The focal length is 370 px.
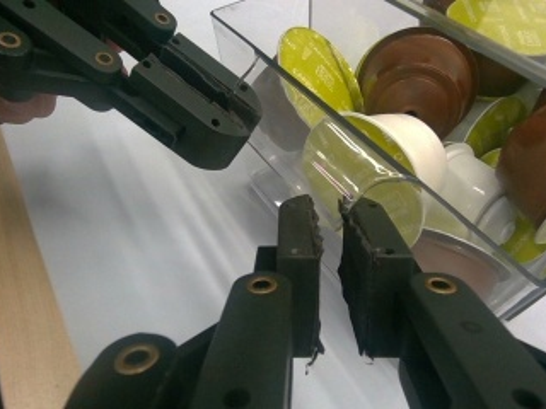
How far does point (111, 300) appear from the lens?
19.1 cm

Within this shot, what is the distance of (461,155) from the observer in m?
0.133

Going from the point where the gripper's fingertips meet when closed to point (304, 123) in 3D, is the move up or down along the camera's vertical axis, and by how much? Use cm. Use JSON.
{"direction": "up", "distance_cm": 3.1}

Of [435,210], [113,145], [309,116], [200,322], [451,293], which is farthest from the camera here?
[113,145]

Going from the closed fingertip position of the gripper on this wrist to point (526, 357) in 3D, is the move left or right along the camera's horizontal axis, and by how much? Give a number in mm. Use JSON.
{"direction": "right", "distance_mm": 20}

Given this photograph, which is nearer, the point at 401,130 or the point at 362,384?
the point at 401,130

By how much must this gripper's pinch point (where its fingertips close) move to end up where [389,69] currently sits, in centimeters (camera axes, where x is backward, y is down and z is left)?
(-2.6, -5.8, -2.9)

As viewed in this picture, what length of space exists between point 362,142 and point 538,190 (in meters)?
0.049

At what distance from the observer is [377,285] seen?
70mm

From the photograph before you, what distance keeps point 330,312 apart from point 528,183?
0.107m

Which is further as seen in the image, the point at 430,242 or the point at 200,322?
the point at 200,322

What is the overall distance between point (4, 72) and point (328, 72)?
0.359 feet

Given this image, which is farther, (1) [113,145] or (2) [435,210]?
(1) [113,145]

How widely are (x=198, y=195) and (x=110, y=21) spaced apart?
4.37 inches

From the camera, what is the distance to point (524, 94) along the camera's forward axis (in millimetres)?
133

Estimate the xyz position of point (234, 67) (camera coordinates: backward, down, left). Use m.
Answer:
(-0.149, -0.055, 0.015)

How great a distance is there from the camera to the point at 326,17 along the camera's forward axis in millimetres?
175

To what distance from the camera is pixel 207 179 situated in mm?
236

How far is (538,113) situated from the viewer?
0.331 feet

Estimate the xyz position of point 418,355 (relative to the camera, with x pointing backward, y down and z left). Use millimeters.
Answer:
(-64, 27, -26)

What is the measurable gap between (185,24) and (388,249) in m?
0.349

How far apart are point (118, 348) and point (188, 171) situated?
0.192 m

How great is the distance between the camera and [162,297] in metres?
0.190

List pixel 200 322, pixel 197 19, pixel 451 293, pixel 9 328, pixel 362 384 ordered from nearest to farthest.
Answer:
pixel 451 293 < pixel 362 384 < pixel 200 322 < pixel 9 328 < pixel 197 19

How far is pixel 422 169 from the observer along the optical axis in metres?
0.099

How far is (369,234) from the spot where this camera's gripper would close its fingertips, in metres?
0.036

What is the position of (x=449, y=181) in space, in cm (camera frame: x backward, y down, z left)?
(-13.0, -0.8, -6.4)
